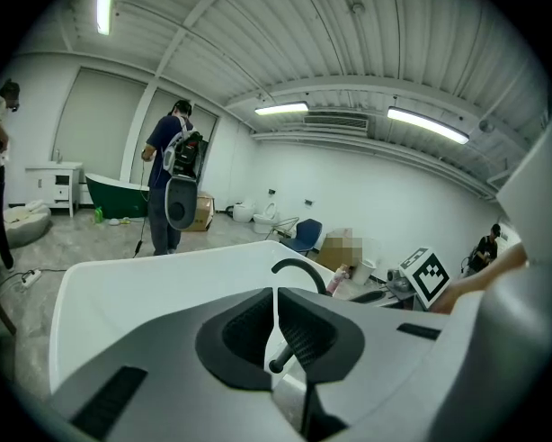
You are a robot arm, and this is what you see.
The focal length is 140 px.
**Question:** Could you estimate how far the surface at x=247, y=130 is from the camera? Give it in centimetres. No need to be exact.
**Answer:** The surface at x=247, y=130 sits about 353 cm away.

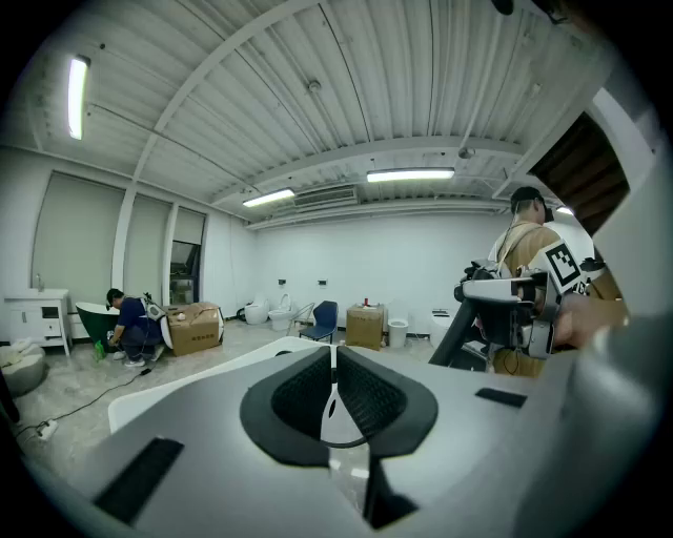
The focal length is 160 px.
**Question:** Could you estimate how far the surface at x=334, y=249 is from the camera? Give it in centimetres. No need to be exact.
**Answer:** The surface at x=334, y=249 sits about 350 cm away.

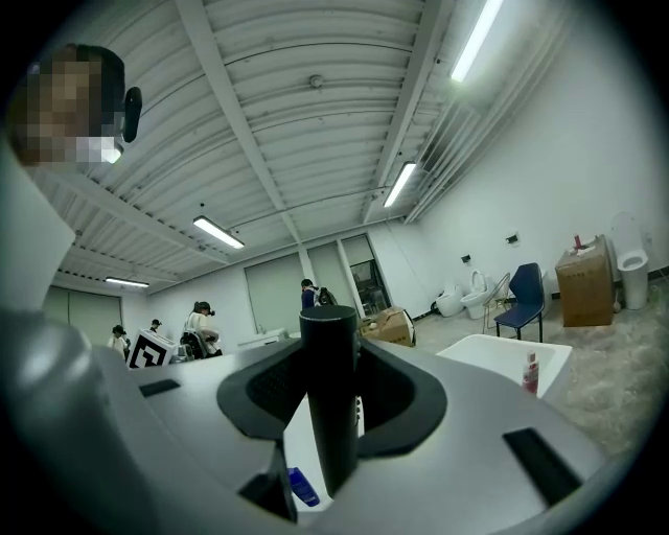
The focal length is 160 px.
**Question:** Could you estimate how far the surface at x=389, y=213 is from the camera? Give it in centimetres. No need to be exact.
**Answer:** The surface at x=389, y=213 sits about 380 cm away.

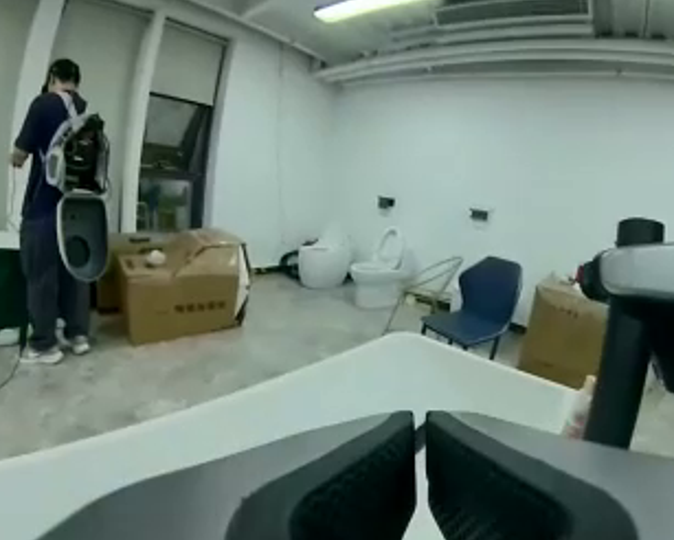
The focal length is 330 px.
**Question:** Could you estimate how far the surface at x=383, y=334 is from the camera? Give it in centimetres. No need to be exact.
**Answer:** The surface at x=383, y=334 sits about 264 cm away.

